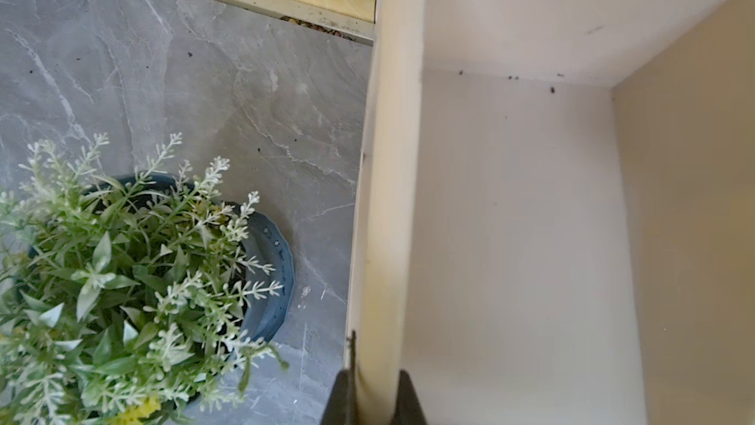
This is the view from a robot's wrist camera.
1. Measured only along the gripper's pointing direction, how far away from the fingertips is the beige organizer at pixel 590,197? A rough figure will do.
approximately 8 cm
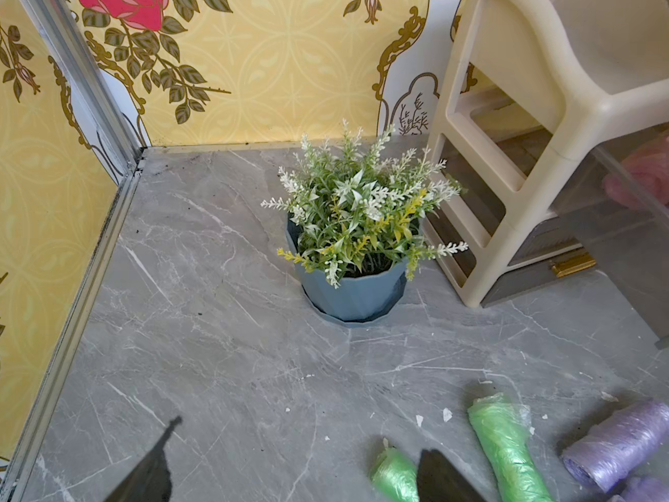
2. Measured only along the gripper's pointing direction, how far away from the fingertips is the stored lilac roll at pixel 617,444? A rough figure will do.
approximately 15 cm
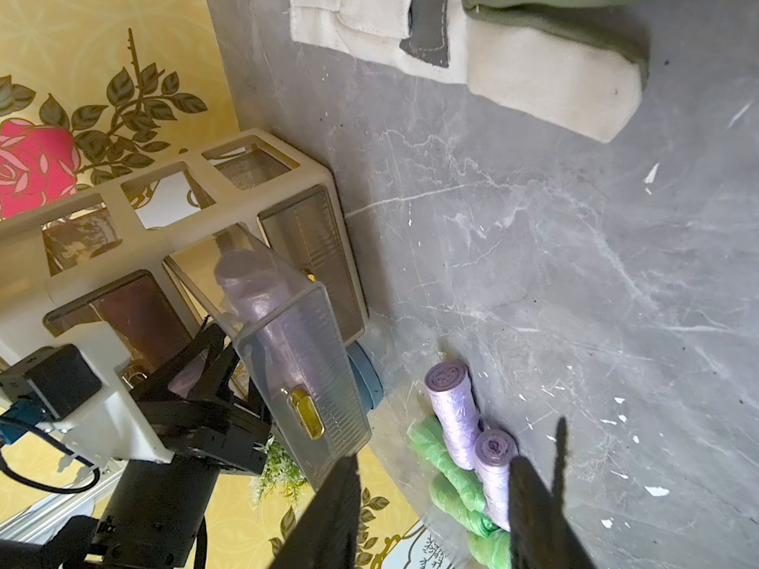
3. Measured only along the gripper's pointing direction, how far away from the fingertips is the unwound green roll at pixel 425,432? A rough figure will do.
approximately 25 cm
